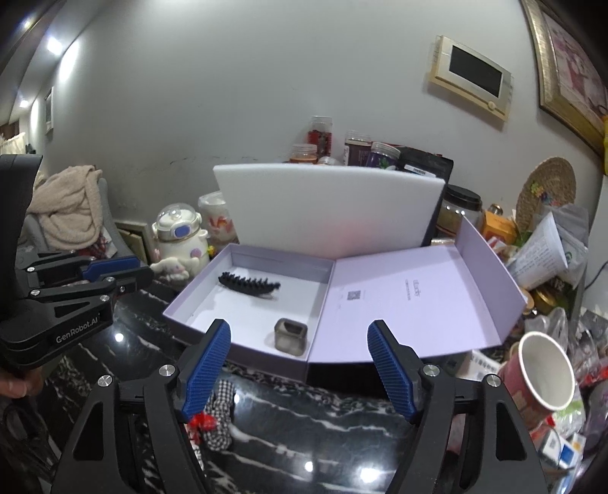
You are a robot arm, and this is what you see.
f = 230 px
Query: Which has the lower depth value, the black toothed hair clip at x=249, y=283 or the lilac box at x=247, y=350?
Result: The lilac box is nearer.
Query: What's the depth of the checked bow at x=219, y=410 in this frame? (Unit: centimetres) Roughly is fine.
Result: I'd say 22 centimeters.
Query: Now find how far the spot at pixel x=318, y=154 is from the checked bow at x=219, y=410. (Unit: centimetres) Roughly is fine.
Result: It's about 53 centimeters.
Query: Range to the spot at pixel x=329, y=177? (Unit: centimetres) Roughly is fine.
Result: Approximately 31 centimeters.
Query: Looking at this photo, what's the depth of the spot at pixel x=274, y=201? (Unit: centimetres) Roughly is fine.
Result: Approximately 36 centimeters.
